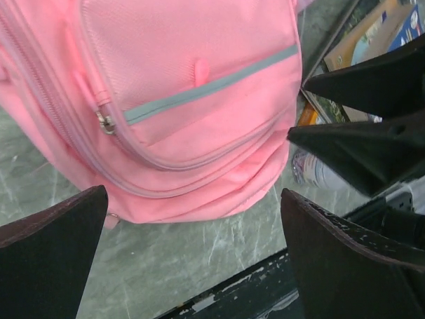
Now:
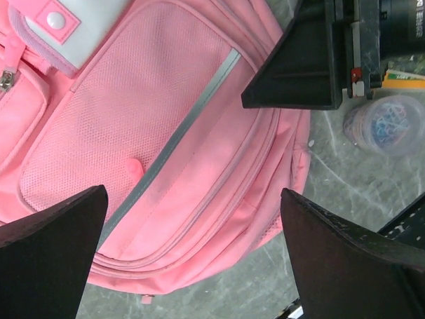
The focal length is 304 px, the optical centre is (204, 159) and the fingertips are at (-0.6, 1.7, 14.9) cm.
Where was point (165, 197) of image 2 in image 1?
[211, 115]
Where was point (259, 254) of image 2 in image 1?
[197, 233]
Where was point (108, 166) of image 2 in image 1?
[182, 51]
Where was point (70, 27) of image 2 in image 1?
out of view
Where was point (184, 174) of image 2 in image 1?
[233, 107]
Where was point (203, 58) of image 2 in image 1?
[279, 33]
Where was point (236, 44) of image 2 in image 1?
[299, 43]
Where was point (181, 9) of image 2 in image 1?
out of view
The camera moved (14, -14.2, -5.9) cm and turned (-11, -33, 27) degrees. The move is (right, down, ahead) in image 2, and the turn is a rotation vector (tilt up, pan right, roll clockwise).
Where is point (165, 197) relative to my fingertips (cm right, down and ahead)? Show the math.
Same point in image 1: (211, 115)
Lens distortion: small
Corrected for the turn = (211, 115) rotated by (11, 33, -27) degrees = (365, -6)
Disparity in y = -6 - 197 = -203 px
Pixels from centre = -6 - 159 = -165 px
Depth = (focal length * move down - pixels from centre * move ahead) / disparity = (304 * (-14.2) - (-165) * (-5.9)) / (-203) = (-4316.8 - 973.5) / (-203) = -5290.3 / (-203) = 26.1 cm
Right of the camera = (x - centre x) * depth / focal length = (165 - 204) * 26.1 / 304 = -3.3 cm
Down from the camera = (y - centre y) * depth / focal length = (197 - 159) * 26.1 / 304 = 3.3 cm
From the fingertips = (right, down, depth) - fingertips = (-3.3, 3.3, 26.1) - (-0.6, 1.7, 14.9) = (-2.7, 1.6, 11.2) cm
Would the fingertips close on that exact spot? no
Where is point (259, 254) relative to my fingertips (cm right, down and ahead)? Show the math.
Same point in image 1: (197, 233)
Lens distortion: small
Corrected for the turn = (197, 233) rotated by (11, 33, -27) degrees = (411, 130)
Disparity in x = 411 - 259 = 152 px
Pixels from centre = 411 - 204 = 207 px
Depth = (focal length * move right - pixels from centre * move ahead) / disparity = (304 * 14 - 207 * (-5.9)) / 152 = (4256 - (-1221.3)) / 152 = 5477.3 / 152 = 36.0 cm
Right of the camera = (x - centre x) * depth / focal length = (259 - 204) * 36.0 / 304 = 6.5 cm
Down from the camera = (y - centre y) * depth / focal length = (254 - 159) * 36.0 / 304 = 11.2 cm
From the fingertips = (right, down, depth) - fingertips = (6.5, 11.2, 36.0) - (-0.6, 1.7, 14.9) = (7.1, 9.5, 21.1) cm
Would the fingertips close on that exact spot? no
